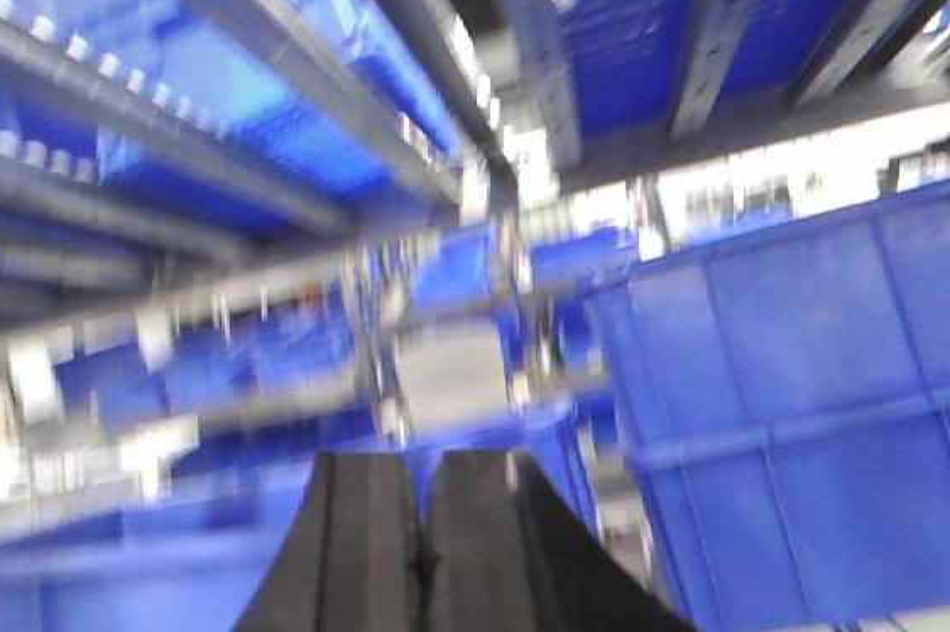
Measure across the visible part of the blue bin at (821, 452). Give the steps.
True size ≈ 31.1 cm
Opposite edges: (765, 230), (864, 618)
Size in pixels = √((864 - 765)² + (618 - 230)²) = 400 px
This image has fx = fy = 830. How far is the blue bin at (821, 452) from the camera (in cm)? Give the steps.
Distance = focal length × true size / size in pixels = 830 × 31.1 / 400 = 64.5 cm
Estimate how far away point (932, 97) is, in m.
0.949
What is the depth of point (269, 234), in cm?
115.9
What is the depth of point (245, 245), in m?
1.173
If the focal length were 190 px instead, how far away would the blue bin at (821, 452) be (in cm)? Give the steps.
Distance = focal length × true size / size in pixels = 190 × 31.1 / 400 = 14.8 cm
